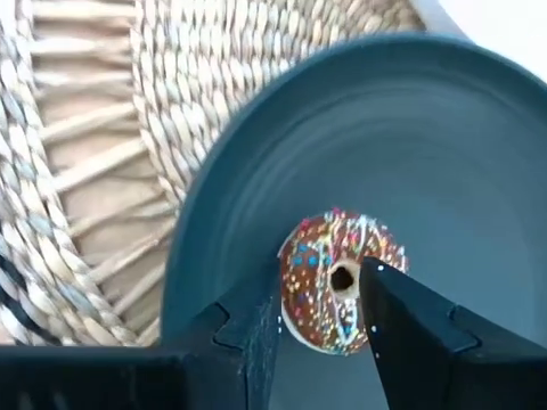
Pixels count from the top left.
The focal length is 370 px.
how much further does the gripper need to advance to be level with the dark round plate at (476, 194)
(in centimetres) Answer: 6.0
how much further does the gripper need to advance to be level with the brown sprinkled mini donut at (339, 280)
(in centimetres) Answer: 1.7
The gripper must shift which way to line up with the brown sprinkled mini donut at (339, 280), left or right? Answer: right
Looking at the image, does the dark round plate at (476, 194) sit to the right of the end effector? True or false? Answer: true
